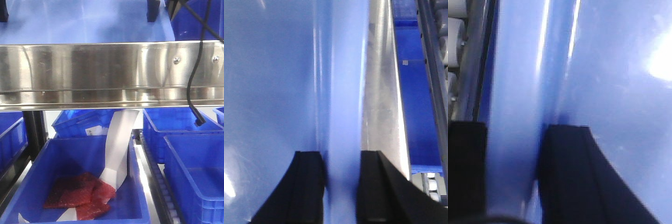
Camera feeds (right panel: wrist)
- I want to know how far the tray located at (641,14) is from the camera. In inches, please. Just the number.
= 5.2
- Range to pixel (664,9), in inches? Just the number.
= 5.2
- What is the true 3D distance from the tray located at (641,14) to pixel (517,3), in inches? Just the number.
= 2.2
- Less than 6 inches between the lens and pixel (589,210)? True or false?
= true
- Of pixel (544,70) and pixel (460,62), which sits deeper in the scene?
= pixel (460,62)
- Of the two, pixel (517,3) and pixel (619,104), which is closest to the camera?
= pixel (517,3)
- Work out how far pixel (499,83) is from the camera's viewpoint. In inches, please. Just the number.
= 3.8
